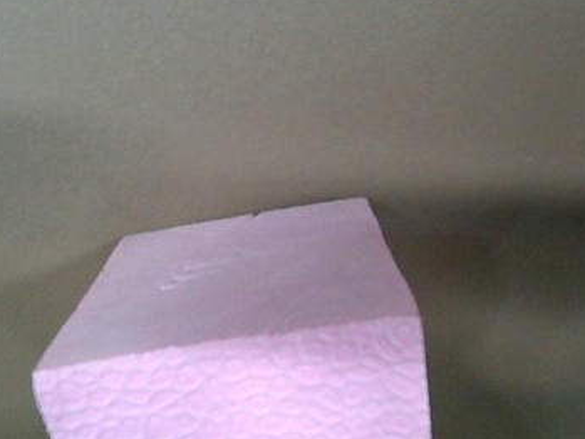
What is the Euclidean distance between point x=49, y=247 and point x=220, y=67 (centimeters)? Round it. 6 centimeters
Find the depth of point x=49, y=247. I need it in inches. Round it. 6 inches, roughly.
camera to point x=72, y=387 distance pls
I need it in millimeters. Maybe 96 millimeters.
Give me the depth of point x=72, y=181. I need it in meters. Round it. Depth: 0.15 meters.
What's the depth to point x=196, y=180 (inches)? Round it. Around 6 inches.
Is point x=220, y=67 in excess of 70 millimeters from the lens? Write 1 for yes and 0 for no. 1
